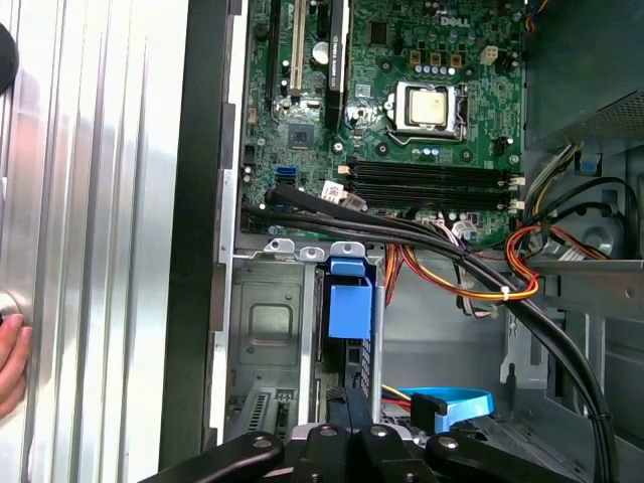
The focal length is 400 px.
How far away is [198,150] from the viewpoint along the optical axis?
18.0cm

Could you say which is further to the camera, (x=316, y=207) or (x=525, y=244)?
(x=525, y=244)

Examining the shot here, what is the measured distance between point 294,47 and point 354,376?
0.27m

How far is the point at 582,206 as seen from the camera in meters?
0.36

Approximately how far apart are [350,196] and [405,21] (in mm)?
187

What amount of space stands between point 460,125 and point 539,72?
0.08m

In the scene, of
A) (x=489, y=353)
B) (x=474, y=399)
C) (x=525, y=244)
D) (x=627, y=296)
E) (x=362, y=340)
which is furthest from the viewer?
(x=489, y=353)

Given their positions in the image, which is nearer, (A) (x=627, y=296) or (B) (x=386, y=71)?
(A) (x=627, y=296)

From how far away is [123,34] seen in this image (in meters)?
0.35

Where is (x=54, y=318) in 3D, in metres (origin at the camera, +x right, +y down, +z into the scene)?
(-0.233, 0.063, 0.342)

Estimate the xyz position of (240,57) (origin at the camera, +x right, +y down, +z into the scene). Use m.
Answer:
(-0.039, -0.091, 0.192)

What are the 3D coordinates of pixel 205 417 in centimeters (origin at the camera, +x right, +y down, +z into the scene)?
(-5.3, 7.7, 17.8)

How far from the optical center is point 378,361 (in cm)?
20.8

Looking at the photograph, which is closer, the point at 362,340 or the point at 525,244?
the point at 362,340

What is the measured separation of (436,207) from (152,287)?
0.25 m

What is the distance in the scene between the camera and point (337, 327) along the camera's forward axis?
0.20 m

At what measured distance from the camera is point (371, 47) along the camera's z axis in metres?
0.35

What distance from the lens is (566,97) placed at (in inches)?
12.09

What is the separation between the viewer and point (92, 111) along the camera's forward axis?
1.152 ft

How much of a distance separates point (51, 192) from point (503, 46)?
0.42m

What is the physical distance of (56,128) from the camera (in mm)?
349

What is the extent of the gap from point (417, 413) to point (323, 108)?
260 millimetres

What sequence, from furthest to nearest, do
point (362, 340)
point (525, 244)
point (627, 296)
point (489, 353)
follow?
point (489, 353), point (525, 244), point (627, 296), point (362, 340)
